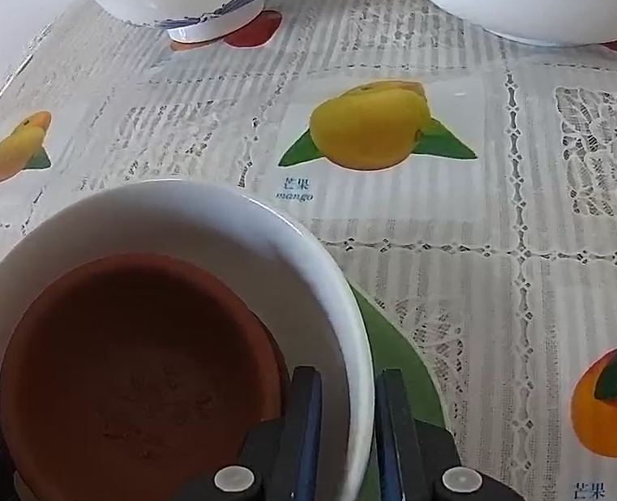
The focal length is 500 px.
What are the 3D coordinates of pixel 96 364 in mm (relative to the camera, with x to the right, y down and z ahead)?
(-57, 30, 122)

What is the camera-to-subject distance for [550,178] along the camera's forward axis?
200mm

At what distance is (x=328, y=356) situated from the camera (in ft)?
0.378

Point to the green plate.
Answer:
(390, 339)

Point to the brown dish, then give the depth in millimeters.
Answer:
[134,378], 124 millimeters

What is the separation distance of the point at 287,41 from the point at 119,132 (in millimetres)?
119

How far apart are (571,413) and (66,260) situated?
16.9 cm

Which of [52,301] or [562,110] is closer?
[52,301]

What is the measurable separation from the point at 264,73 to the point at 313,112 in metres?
0.060

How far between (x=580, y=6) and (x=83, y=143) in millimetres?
289

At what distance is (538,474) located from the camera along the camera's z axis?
0.450 ft

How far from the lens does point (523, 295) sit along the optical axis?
0.173 m

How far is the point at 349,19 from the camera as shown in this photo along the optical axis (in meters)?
0.301

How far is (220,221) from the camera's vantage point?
133 mm

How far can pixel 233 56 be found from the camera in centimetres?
30.2

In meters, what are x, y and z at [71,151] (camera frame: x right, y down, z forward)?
(-0.148, -0.062, 0.283)

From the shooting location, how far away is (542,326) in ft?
0.540

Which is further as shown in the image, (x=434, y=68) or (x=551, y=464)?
(x=434, y=68)
